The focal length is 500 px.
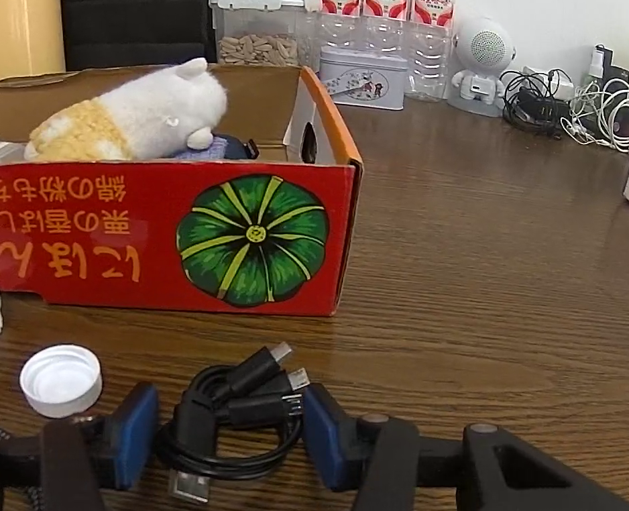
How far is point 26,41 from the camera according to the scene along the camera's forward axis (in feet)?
1.50

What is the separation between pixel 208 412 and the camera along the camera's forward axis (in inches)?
5.34

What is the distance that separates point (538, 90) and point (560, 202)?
0.990 feet

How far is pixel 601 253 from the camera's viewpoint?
0.31 meters

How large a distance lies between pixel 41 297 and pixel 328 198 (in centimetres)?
13.8

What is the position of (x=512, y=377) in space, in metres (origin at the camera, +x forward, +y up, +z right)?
(0.198, -0.050, 0.086)

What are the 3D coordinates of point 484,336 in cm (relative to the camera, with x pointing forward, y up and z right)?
(22.0, -3.6, 8.0)

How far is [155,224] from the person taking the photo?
185mm

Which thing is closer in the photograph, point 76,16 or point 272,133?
point 272,133

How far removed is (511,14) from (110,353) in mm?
700

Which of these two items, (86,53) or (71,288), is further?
(86,53)

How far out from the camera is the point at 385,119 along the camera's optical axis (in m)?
0.54

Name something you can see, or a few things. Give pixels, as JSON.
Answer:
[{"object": "floppy black cable coil", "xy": [230, 425]}]

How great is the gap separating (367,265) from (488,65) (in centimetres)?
48.8

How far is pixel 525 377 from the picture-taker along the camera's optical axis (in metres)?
0.20

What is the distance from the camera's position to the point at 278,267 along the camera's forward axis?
0.660ft

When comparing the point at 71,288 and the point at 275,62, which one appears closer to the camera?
the point at 71,288

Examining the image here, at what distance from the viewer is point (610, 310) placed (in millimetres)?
251
